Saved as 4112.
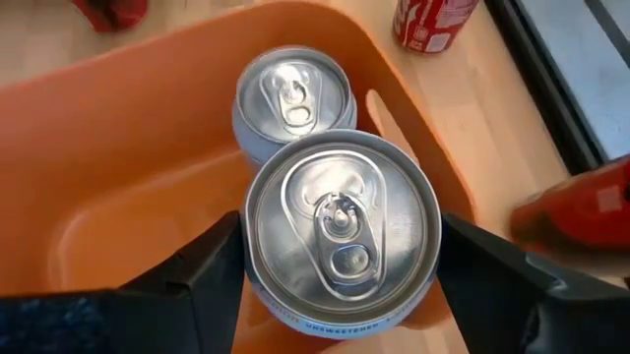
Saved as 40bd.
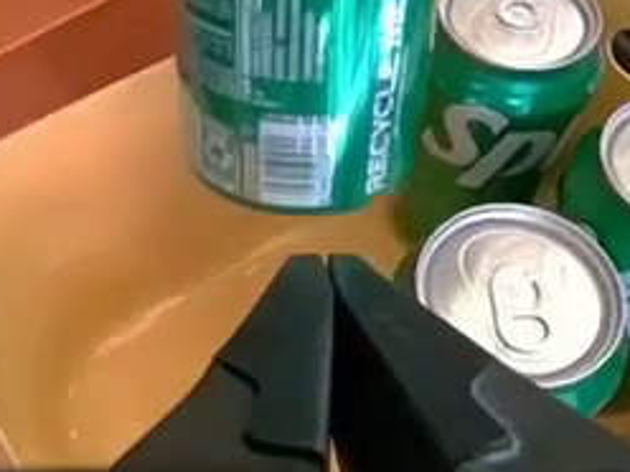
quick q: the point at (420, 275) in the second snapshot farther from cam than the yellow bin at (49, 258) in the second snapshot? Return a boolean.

false

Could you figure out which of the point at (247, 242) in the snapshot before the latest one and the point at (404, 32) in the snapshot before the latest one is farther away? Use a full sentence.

Of the point at (247, 242) in the snapshot before the latest one and the point at (404, 32) in the snapshot before the latest one, the more distant from the viewpoint is the point at (404, 32) in the snapshot before the latest one.

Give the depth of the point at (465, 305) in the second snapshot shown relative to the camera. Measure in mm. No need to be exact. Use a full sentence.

The point at (465, 305) in the second snapshot shown has a depth from the camera of 222 mm.

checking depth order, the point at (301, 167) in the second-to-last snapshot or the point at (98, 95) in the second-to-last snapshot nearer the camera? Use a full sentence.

In the comparison between the point at (301, 167) in the second-to-last snapshot and the point at (98, 95) in the second-to-last snapshot, the closer to the camera is the point at (301, 167) in the second-to-last snapshot.

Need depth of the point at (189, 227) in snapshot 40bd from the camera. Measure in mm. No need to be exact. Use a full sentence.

Relative to the camera, the point at (189, 227) in snapshot 40bd sits at a depth of 337 mm.

